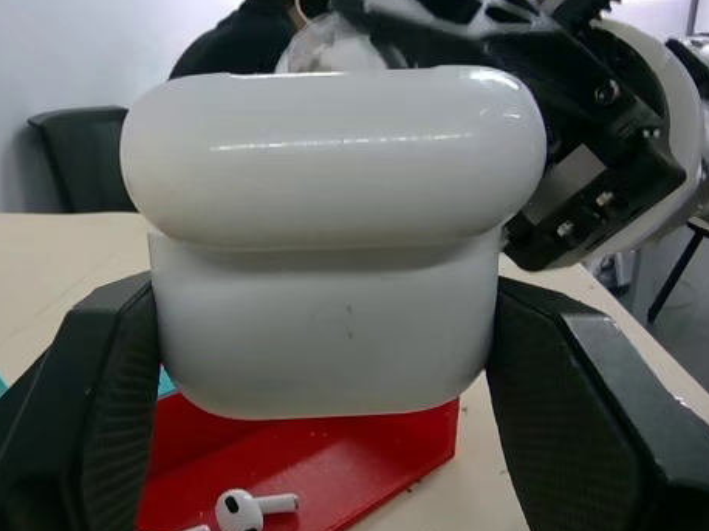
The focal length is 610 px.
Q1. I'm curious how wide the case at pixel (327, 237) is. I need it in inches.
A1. roughly 2.0in

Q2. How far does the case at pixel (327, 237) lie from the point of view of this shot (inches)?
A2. roughly 3.1in

